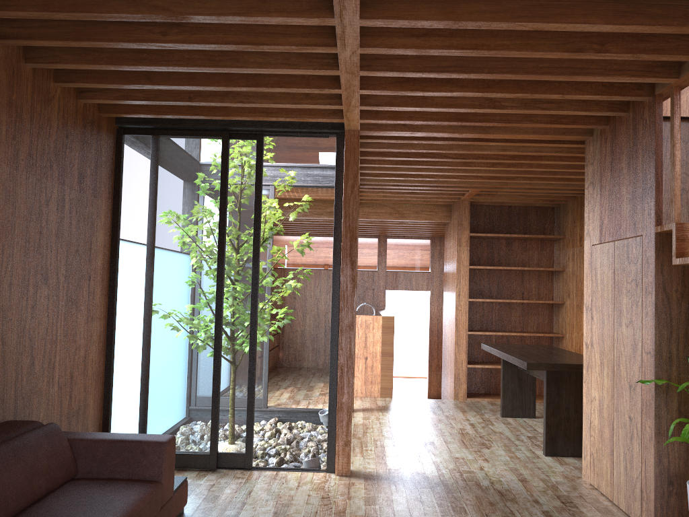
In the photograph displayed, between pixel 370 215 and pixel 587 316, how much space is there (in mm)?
3748

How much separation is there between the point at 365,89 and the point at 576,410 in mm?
2939

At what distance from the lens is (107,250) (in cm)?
397

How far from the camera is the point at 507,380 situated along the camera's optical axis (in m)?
5.94

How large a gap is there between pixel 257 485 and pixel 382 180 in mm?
3261

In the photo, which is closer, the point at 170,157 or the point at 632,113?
the point at 632,113

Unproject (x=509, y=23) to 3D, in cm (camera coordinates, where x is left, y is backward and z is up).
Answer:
(-62, -237, 95)

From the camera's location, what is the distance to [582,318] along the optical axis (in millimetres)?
6316

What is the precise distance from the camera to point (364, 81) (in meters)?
3.22

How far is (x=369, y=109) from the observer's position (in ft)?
11.6

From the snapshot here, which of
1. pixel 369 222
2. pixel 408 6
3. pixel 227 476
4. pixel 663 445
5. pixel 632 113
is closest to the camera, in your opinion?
pixel 408 6

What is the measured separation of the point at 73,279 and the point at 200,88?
4.43 feet

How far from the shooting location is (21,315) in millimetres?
2985

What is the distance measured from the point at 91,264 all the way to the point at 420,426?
3173 millimetres

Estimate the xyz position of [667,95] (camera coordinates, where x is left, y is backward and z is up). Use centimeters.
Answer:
(-166, -317, 88)

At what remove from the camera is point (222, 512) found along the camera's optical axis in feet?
10.6

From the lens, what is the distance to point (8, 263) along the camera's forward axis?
2.86 meters

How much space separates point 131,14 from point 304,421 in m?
4.46

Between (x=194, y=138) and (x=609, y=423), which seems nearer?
(x=609, y=423)

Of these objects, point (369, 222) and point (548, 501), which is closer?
point (548, 501)

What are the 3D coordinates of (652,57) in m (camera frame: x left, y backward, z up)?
(-1.33, -2.67, 0.91)

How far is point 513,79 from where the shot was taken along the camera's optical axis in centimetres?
321

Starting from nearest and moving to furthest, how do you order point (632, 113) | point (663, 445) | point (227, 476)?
point (663, 445)
point (632, 113)
point (227, 476)
